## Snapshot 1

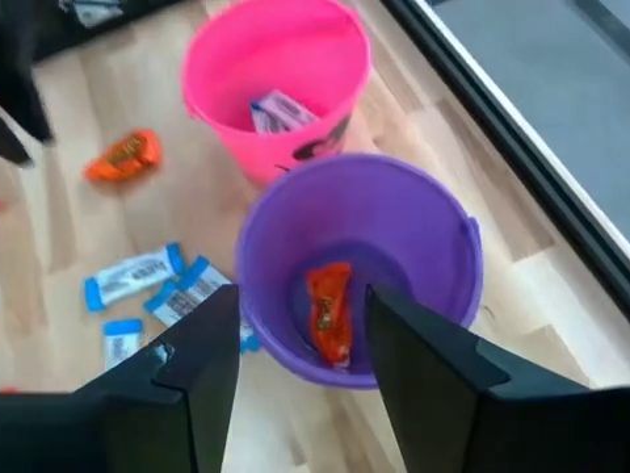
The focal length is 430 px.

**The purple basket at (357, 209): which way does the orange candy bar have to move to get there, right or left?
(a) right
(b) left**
(a)

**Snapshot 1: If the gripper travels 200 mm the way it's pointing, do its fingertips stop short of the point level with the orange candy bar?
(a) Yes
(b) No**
(a)

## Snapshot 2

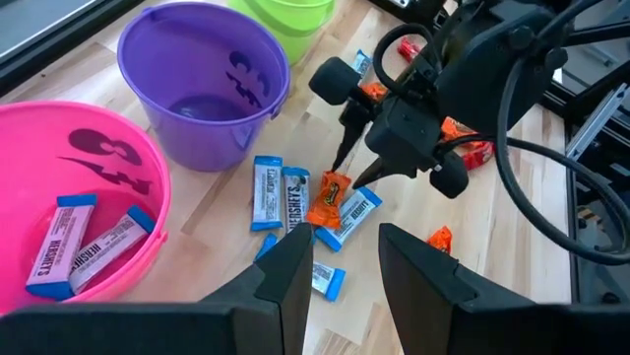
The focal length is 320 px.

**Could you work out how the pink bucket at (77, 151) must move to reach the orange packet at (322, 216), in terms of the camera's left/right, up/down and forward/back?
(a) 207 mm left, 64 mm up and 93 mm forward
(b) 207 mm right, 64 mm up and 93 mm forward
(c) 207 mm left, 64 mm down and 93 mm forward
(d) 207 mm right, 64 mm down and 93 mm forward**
(d)

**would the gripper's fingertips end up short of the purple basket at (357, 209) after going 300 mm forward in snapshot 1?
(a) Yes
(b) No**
(b)

